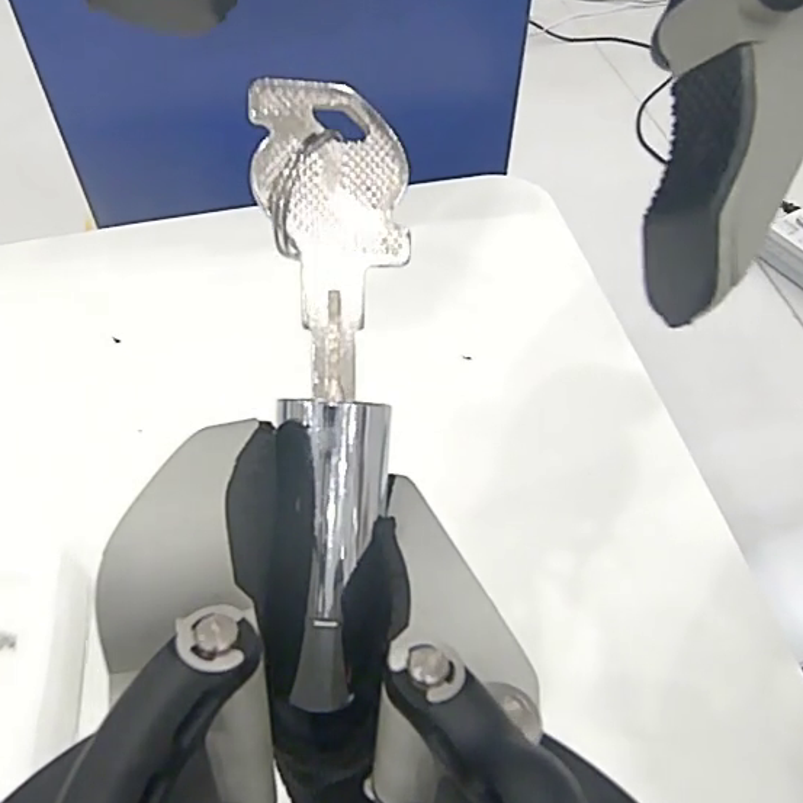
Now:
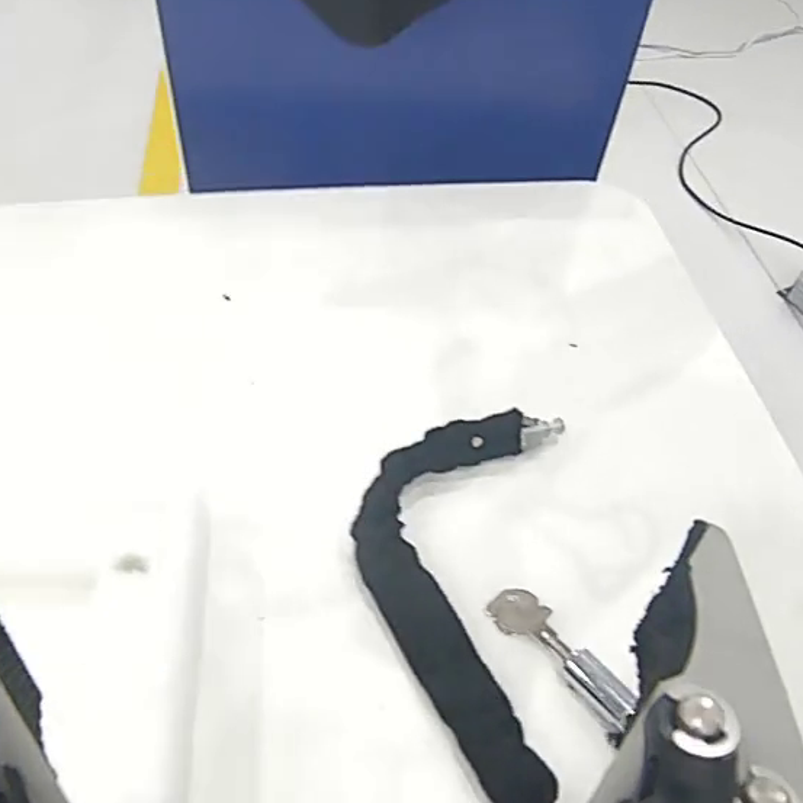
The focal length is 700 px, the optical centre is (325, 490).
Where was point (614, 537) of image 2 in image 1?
[501, 562]
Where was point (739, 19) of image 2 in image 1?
out of view
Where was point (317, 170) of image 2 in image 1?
[218, 188]
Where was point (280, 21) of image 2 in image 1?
[153, 44]
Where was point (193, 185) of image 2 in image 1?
[97, 219]
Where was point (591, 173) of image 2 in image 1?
[500, 166]
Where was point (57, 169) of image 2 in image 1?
[8, 190]
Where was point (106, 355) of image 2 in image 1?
out of view
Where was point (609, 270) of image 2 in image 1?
[507, 270]
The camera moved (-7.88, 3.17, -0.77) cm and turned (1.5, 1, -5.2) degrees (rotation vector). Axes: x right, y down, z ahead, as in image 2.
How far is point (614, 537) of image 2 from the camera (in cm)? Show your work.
Match in image 1: (501, 562)
Lens distortion: small
Corrected for the turn = (501, 562) rotated by (-1.5, -1, 5.2) degrees = (481, 595)
Shift in x = 481 - 614 = -133 px
Pixels from centre = 481 - 325 = 156 px
Depth = (focal length × move right - pixels from centre × move ahead) / shift = (700 × (-7.88) - 156 × (-0.77)) / (-133) = (-5516 - (-120.12)) / (-133) = -5395.88 / (-133) = 40.6 cm
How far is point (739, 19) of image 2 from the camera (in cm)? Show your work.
Match in image 1: out of view, so can't triangulate
Depth by eye ≈ 226.0 cm
